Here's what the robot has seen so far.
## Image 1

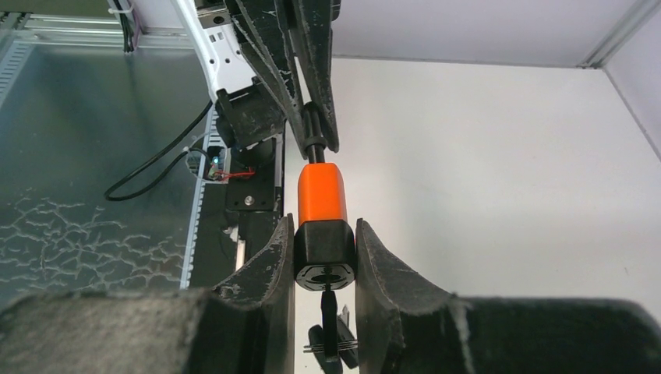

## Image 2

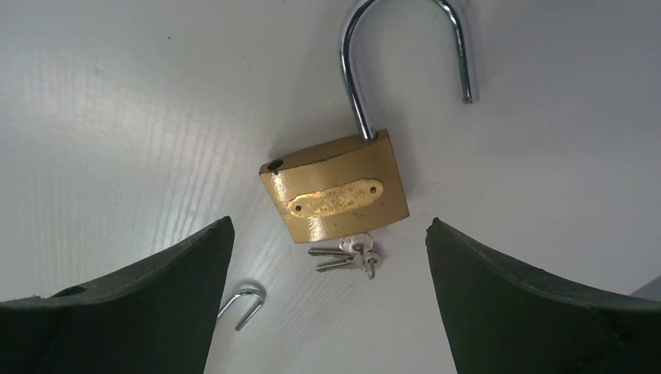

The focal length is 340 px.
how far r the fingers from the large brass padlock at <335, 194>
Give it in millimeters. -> 25
